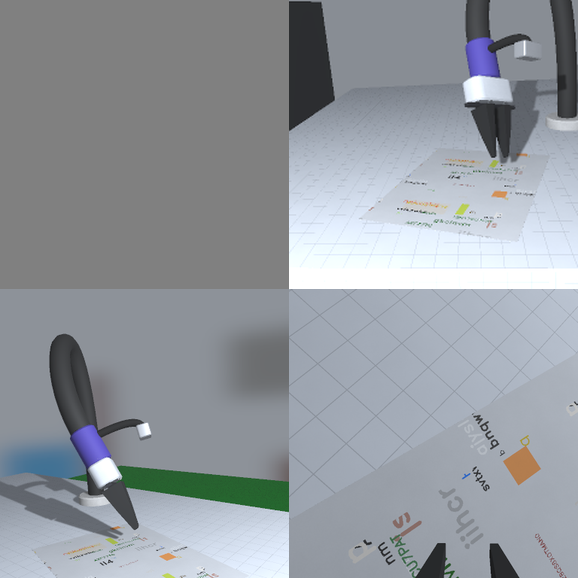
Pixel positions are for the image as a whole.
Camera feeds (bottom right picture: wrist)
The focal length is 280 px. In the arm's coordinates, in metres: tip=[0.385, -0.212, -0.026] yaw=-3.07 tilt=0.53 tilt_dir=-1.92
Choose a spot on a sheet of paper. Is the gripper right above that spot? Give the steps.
Sheet of paper: at (517, 490)
Going straight down, the gripper lands at: (455, 540)
Error right in the image: about 0.041 m
Error up in the image: about 0.031 m
Image right, in the arm's axes = (cos(yaw), sin(yaw)) = (cos(-3.07), sin(-3.07)) = (-0.997, -0.072)
Image up, in the arm's axes = (-sin(yaw), cos(yaw)) = (0.072, -0.997)
Move = error right * image right + error up * image up = 0.041 * (-0.997, -0.072) + 0.031 * (0.072, -0.997) = (-0.039, -0.034) m
New position = tip + move = (0.385, -0.212) + (-0.039, -0.034) = (0.346, -0.246) m
Distance to move = sqrt((-0.039)^2 + (-0.034)^2) = 0.052 m
Lined up (within 0.02 m)? 0.052 >= 0.02, so no
